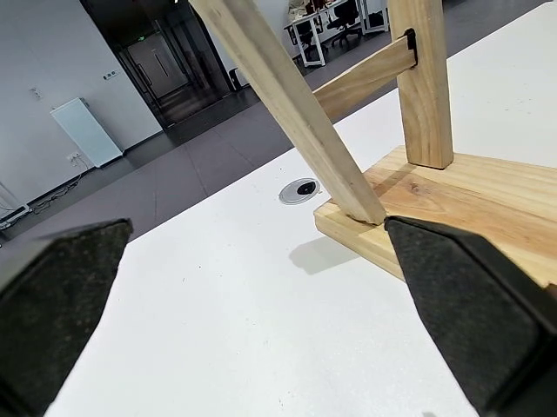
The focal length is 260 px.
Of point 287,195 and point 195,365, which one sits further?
point 287,195

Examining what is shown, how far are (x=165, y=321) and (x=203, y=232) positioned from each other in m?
0.169

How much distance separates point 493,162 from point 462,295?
27.1cm

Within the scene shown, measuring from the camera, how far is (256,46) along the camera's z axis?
0.167 meters

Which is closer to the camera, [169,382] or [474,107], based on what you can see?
[169,382]

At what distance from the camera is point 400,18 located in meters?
0.226

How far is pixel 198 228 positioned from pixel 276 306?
26.0 centimetres

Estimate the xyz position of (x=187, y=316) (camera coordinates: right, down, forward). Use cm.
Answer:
(-10.2, 10.8, 29.5)

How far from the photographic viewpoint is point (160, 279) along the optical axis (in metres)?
0.382

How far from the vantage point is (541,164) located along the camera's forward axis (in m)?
0.258

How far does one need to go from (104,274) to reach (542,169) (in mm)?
322

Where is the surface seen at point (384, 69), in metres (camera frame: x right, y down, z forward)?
(0.092, -0.132, 0.231)

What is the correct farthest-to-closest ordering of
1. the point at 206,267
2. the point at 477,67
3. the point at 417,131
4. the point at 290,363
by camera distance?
1. the point at 477,67
2. the point at 206,267
3. the point at 417,131
4. the point at 290,363

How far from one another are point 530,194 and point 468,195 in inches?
1.63

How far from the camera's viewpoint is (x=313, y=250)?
298 mm

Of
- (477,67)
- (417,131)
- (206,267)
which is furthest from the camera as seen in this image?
(477,67)

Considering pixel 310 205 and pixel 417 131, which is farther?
pixel 310 205

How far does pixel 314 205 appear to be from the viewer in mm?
371

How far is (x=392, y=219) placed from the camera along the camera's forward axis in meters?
0.092

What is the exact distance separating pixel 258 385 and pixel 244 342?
0.140 feet

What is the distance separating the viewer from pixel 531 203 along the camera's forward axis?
202mm

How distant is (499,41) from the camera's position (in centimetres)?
61.0

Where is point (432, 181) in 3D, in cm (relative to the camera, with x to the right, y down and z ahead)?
(16.0, -4.1, 27.3)
